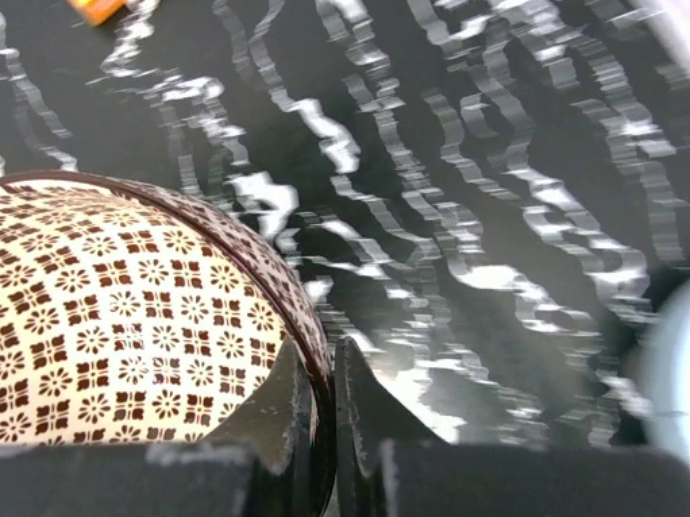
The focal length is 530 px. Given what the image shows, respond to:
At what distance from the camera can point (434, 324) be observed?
31.3cm

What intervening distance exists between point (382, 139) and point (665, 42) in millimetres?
186

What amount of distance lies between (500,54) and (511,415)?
0.715ft

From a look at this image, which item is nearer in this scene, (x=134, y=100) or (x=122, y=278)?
(x=122, y=278)

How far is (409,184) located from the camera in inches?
12.62

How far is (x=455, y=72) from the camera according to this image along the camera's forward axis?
328mm

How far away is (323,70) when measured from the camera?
326 millimetres

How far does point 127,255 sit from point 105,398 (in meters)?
0.052

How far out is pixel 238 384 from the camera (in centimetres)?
17.0

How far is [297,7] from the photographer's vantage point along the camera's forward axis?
1.081 ft

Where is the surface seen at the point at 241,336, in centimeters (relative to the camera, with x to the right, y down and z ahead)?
(-3.3, 2.5, 16.4)

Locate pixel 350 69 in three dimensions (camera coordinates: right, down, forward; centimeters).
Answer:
(0.3, -11.5, 32.6)

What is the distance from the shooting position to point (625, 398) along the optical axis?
31.2cm

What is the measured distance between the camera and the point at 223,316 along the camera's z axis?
16.4 cm

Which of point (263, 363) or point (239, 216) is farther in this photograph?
point (239, 216)

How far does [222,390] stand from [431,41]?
0.833 ft

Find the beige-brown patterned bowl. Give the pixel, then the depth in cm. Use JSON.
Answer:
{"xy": [97, 317], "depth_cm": 16.7}
